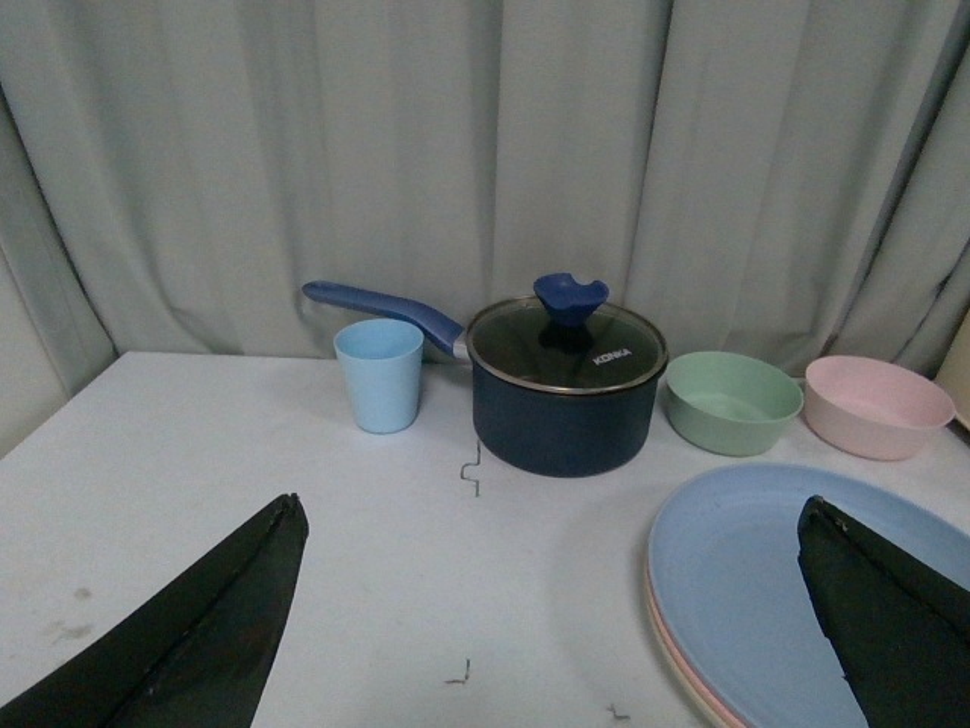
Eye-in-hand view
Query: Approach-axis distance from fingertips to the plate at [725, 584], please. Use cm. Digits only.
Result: 19.5
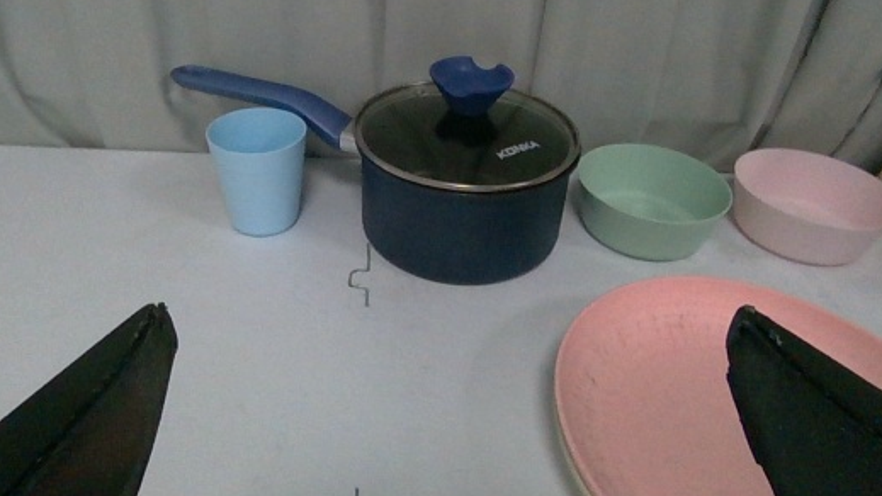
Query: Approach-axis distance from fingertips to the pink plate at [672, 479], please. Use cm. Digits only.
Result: 14.7
